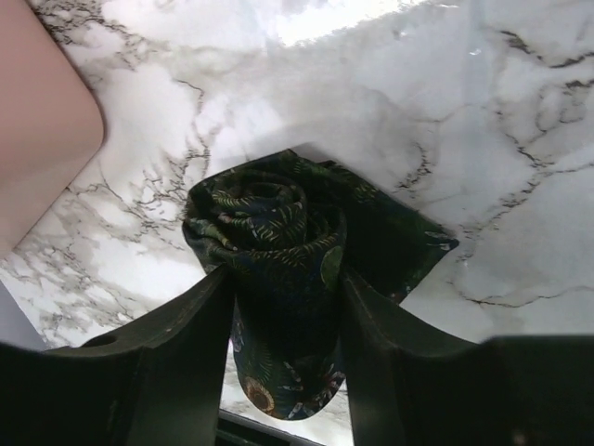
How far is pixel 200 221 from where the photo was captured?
13.8 centimetres

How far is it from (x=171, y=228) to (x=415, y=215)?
0.482 feet

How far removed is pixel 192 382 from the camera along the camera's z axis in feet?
0.29

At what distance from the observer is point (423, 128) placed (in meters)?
0.13

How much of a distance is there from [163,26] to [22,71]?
0.07 m

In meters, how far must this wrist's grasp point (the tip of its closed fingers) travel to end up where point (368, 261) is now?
0.04

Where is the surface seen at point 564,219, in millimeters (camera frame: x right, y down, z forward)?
(88, -3, 119)

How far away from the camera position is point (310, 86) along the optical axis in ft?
0.45

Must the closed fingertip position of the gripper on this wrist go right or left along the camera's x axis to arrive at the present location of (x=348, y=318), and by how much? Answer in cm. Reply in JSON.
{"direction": "right", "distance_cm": 2.2}

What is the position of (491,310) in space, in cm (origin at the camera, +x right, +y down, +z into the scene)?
(7.9, 3.4, 14.8)

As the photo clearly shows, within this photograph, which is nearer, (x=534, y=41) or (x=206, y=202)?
(x=534, y=41)

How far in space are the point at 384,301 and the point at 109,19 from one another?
0.572 ft

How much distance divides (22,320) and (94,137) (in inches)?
16.09

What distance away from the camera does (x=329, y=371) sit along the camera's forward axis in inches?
5.85

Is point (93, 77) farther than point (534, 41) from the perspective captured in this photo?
Yes

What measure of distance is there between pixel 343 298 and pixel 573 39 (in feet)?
0.32

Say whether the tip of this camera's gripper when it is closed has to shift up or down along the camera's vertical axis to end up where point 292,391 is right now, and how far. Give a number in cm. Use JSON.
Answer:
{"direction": "down", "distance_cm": 4.7}

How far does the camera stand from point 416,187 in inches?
5.42

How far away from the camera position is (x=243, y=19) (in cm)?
13.7

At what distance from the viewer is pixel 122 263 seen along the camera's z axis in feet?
0.89

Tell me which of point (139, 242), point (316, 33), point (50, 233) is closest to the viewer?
point (316, 33)

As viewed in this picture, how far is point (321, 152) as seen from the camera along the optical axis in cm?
14.9

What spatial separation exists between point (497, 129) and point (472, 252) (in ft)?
0.16

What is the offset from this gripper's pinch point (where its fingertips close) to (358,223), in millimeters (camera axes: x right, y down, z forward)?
(31, -20, 1)

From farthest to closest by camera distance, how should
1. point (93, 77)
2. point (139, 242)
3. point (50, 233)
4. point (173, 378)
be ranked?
point (50, 233)
point (139, 242)
point (93, 77)
point (173, 378)

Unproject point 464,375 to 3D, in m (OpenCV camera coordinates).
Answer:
(0.019, 0.017, 0.041)

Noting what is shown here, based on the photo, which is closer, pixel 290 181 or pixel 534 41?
pixel 534 41
